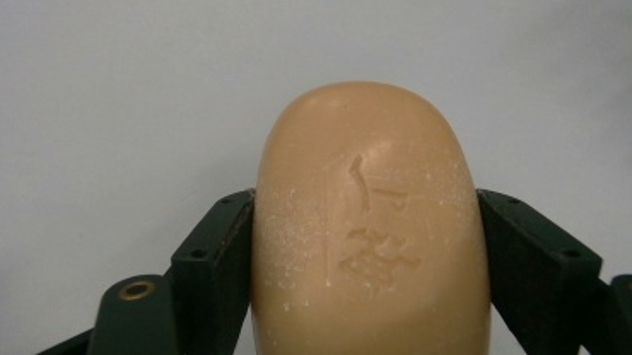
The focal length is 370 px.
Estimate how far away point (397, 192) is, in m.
0.08
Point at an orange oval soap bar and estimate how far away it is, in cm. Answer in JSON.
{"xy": [369, 284], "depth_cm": 7.3}
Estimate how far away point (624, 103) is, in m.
0.20
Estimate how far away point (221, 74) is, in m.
0.22
